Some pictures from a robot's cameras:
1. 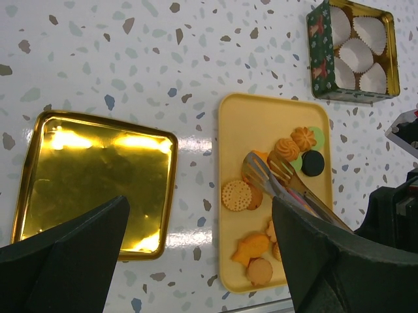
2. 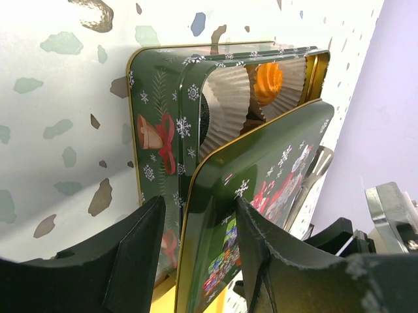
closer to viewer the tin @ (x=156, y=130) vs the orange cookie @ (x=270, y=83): The tin.
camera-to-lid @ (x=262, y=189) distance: 18 cm.
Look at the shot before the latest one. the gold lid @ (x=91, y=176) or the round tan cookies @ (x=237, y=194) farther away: The round tan cookies.
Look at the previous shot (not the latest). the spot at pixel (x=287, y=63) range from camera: 46 cm.
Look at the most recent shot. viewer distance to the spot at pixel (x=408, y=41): 53 cm.
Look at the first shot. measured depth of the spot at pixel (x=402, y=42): 59 cm.
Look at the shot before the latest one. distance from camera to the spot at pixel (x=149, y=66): 37 cm.
